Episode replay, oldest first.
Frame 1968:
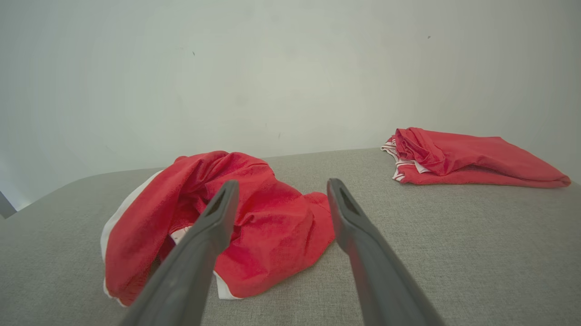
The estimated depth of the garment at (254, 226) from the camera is 8.6 in.
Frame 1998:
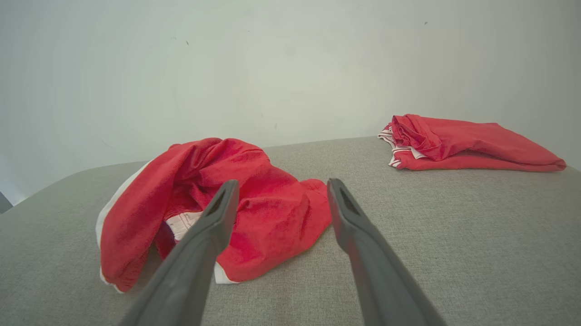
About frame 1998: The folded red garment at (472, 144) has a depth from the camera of 11.5 in.
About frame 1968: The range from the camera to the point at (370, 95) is 22.3 in.
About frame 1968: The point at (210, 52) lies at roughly 22.1 in from the camera.
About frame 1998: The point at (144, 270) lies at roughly 9.0 in from the camera.
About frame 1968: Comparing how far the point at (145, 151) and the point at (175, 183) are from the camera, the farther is the point at (145, 151).
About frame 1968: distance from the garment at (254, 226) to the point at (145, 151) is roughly 26.5 in
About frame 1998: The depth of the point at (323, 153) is 15.8 in.
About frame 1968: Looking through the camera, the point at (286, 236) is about 8.1 in away.
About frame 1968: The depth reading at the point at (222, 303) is 8.0 in.
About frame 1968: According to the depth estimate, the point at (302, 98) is 23.1 in from the camera.
